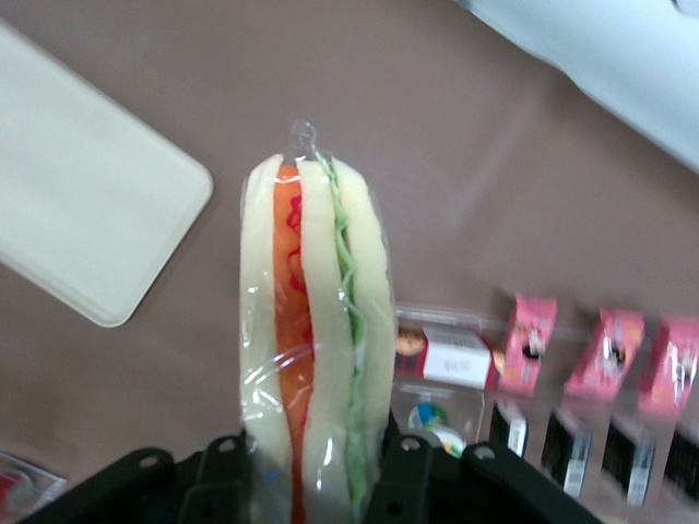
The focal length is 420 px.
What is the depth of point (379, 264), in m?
0.146
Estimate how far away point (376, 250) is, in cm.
14.8
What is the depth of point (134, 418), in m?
0.608
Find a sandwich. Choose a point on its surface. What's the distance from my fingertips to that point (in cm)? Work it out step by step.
Where the fingertips would meet: at (327, 407), depth ≈ 15.5 cm
Sandwich: at (317, 302), depth ≈ 13.5 cm
Forward = object depth − fingertip depth = 13.5 − 15.5 = -2.0 cm
Right of the fingertips ≈ -0.2 cm
Down from the fingertips ≈ -4.0 cm
Straight-line distance = √(forward² + right² + down²) = √((-2.0)² + (-0.2)² + (-4.0)²) = 4.5 cm
